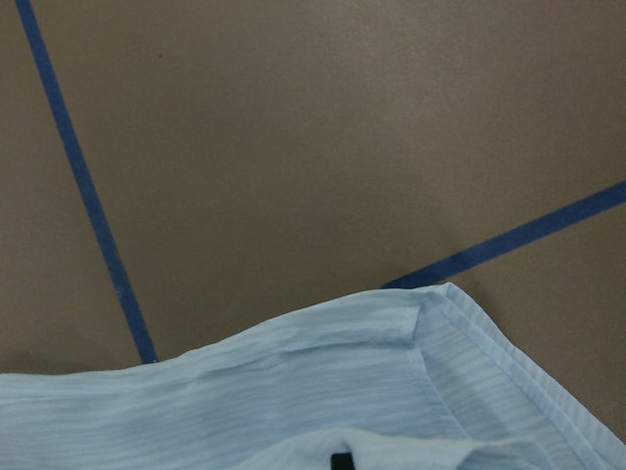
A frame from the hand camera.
Along the camera's viewing axis, the spot at 324,364 is 239 millimetres out.
The nearer to the camera, of the spot at 75,180 and the spot at 507,61, is the spot at 507,61.
Seen from the camera, the spot at 142,388 lies at a depth of 253 millimetres.
Seen from the camera, the spot at 234,228 lies at a depth of 260 millimetres.
As the crow flies, the spot at 507,61 to the spot at 234,228 is 172 millimetres.
Between the spot at 324,364 and the spot at 104,120, the distance is 196 millimetres.
The z-distance from the camera to the spot at 104,120 is 282 millimetres.
The estimated depth of the spot at 333,280 from the camera is 247 millimetres.
